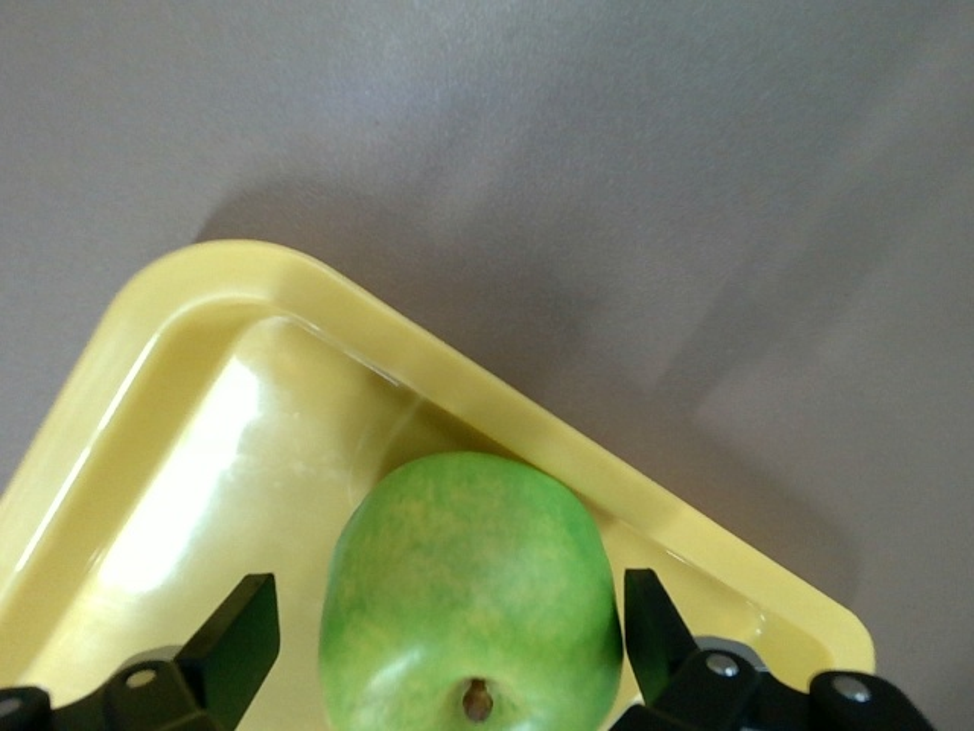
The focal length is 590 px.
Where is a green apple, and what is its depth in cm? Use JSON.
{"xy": [458, 596], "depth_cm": 12.6}
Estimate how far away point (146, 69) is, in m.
0.14
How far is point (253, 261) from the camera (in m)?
0.13
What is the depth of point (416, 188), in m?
0.16
